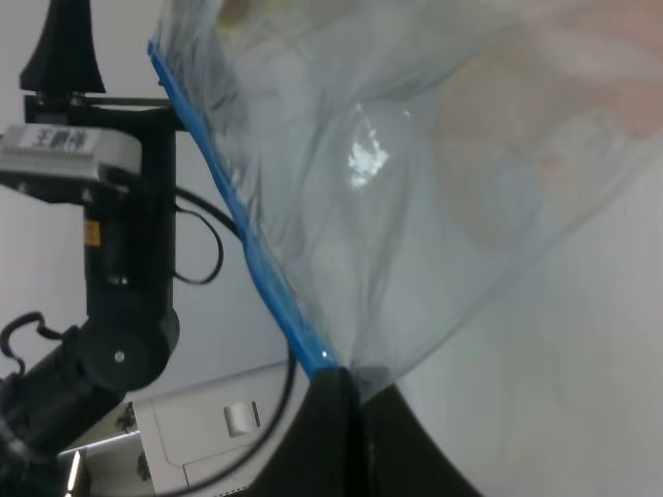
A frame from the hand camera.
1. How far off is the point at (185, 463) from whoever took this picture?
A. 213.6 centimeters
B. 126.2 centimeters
B.
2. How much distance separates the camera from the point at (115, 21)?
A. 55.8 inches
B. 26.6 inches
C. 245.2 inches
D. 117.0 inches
B.
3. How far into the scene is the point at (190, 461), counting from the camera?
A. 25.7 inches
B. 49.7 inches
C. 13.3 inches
B.
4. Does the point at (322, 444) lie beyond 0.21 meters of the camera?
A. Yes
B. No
B.
